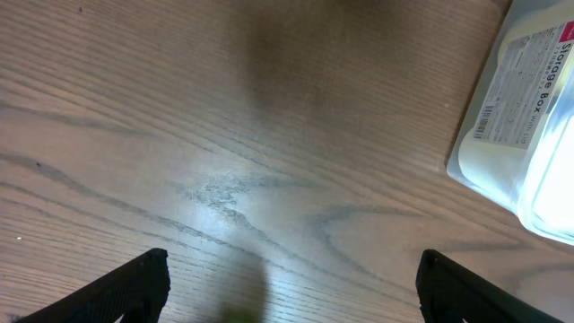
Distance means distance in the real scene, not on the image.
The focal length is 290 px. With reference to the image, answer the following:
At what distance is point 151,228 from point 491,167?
0.890 feet

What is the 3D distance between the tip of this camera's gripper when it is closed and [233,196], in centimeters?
16.4

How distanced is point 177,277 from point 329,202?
155 millimetres

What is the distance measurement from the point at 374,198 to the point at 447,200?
0.228 feet

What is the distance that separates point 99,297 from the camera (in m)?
0.064

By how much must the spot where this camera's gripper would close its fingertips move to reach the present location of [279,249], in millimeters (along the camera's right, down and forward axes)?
(-8, 46, 169)

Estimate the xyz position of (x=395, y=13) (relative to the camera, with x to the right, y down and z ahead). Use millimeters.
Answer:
(85, -119, 231)

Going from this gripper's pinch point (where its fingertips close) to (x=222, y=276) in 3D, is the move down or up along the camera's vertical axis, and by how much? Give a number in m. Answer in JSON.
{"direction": "down", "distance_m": 0.072}

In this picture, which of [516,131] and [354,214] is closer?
[516,131]

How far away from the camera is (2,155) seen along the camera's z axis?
0.234 m

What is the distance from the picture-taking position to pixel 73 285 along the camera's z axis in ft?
0.852

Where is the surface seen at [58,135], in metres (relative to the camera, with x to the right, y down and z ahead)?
(-0.186, -0.021, 0.233)

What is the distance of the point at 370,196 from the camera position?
0.853ft

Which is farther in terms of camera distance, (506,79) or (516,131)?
(506,79)

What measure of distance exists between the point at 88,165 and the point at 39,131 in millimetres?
44

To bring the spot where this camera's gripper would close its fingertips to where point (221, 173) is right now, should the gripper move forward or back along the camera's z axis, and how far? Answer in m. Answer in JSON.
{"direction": "forward", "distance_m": 0.153}

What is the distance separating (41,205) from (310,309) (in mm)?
255

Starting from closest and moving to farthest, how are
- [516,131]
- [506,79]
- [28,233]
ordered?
[516,131], [506,79], [28,233]

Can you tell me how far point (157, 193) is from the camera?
248 mm

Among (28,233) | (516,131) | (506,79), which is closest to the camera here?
(516,131)

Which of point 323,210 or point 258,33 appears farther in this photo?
point 323,210

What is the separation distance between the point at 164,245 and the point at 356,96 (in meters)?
0.211

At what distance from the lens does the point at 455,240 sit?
27.4 cm

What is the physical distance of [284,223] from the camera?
0.260 metres

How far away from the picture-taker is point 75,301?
6.1 cm

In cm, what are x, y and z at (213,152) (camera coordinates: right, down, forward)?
(-6.3, -0.8, 24.4)

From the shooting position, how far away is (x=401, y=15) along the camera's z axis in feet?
0.760
